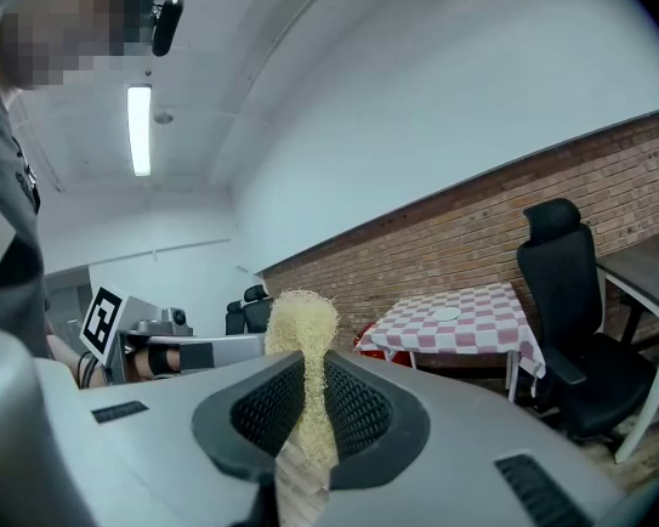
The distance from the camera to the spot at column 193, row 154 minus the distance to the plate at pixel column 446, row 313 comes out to 1.00 m.
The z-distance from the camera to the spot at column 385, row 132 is 1.12 m.
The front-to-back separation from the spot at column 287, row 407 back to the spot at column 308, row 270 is 2.12 m.
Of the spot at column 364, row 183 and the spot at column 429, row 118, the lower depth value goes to the spot at column 429, row 118.
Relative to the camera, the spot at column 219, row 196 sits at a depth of 2.85 m.
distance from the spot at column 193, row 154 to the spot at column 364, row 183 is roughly 2.36 m
